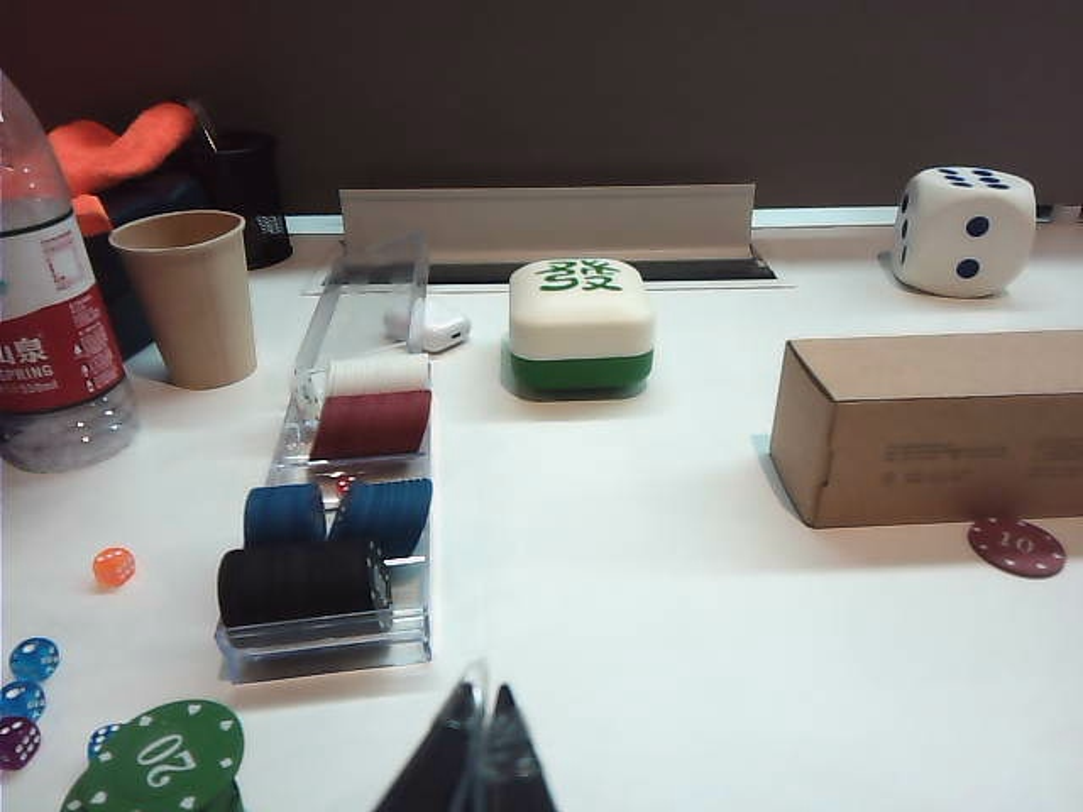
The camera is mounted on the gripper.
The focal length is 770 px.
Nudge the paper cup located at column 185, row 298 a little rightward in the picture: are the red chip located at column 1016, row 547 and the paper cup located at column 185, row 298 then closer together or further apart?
closer together
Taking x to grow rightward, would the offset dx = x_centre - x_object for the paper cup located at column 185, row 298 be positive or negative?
positive
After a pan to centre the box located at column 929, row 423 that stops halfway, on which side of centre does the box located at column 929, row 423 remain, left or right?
right
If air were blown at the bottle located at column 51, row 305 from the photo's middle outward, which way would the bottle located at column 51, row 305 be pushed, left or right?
left
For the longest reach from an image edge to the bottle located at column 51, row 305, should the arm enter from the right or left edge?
right
